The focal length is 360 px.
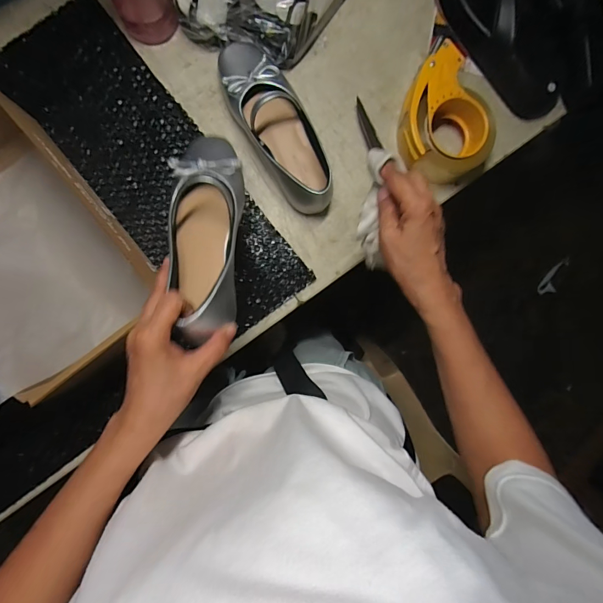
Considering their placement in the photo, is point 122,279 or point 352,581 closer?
point 352,581

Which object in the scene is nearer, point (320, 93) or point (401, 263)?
point (401, 263)

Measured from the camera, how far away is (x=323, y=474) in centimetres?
21.4

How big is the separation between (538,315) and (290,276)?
1.249m

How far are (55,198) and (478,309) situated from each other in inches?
59.89

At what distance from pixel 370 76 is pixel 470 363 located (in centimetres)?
43.2

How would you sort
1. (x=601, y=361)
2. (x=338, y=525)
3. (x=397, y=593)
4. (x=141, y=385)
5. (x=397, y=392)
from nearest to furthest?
(x=397, y=593) < (x=338, y=525) < (x=141, y=385) < (x=397, y=392) < (x=601, y=361)

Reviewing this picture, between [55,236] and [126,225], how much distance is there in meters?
0.091

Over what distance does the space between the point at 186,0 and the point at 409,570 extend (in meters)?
0.612

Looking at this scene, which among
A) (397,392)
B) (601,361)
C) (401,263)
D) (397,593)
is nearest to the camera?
(397,593)

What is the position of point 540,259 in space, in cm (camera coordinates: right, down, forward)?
(87.2, -15.3, 133.0)

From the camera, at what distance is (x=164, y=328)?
0.301 metres

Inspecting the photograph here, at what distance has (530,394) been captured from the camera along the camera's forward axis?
145.8cm

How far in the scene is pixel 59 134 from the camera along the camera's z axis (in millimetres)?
482

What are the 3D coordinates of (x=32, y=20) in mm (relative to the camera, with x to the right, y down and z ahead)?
(-357, -374, 484)

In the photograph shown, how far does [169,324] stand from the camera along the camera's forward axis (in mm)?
305

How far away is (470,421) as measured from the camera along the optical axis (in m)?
0.324

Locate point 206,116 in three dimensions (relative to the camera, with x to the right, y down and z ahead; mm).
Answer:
(-131, -255, 501)

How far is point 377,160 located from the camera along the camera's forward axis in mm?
347

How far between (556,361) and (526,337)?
0.125m

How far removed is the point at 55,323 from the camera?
17.65 inches

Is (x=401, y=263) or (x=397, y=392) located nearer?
(x=401, y=263)

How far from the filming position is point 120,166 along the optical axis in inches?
19.36
